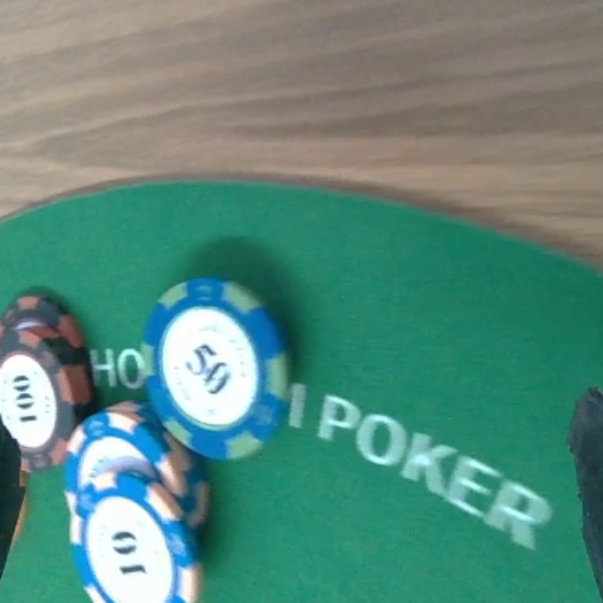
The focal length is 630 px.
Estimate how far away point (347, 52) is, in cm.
13.5
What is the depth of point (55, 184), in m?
0.184
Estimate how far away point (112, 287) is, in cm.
17.0
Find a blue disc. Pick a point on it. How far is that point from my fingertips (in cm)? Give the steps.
Where the fingertips would meet: pixel (295, 438), depth ≈ 9.6 cm
Blue disc: pixel (213, 344), depth ≈ 13.9 cm
Forward = object depth − fingertip depth = 13.9 − 9.6 = 4.3 cm
Right of the fingertips ≈ -1.8 cm
Down from the fingertips ≈ -0.6 cm
Total distance = √(forward² + right² + down²) = √(4.3² + (-1.8)² + (-0.6)²) = 4.7 cm
